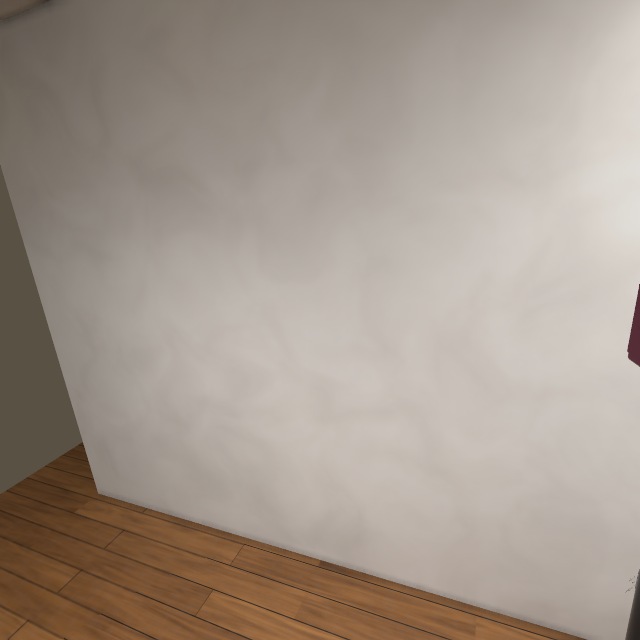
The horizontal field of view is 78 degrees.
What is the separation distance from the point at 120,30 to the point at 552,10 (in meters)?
1.54

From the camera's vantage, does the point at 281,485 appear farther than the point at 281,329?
Yes

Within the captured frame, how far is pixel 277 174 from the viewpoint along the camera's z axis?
1512 mm

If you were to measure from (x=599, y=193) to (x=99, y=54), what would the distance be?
1947 mm

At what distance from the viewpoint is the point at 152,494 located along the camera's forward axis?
246.2 centimetres

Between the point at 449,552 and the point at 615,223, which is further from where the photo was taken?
the point at 449,552

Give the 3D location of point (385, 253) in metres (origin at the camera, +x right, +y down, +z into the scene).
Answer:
(0.239, -0.243, 1.446)

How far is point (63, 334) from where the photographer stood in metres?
2.31

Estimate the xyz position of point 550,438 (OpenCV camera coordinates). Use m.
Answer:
(0.827, 0.425, 1.422)

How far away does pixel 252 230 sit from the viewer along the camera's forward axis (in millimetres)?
1627

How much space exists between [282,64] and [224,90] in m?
0.26

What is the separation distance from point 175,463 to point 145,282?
1.07 m

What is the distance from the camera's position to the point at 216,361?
192.2cm

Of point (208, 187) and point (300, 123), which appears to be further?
point (208, 187)

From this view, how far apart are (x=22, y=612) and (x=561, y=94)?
3.06m

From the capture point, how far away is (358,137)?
53.54 inches

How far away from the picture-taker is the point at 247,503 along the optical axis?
7.053 ft

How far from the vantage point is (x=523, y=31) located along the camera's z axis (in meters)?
1.11

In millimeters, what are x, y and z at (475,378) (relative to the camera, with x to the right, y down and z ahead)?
(573, 216, 1460)

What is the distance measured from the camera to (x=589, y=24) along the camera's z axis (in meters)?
1.05

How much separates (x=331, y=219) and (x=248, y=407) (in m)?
1.00

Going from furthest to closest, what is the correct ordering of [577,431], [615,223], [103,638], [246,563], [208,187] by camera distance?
[246,563] → [103,638] → [208,187] → [577,431] → [615,223]

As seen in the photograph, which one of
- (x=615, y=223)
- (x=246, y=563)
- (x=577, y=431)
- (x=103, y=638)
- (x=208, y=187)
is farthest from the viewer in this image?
(x=246, y=563)
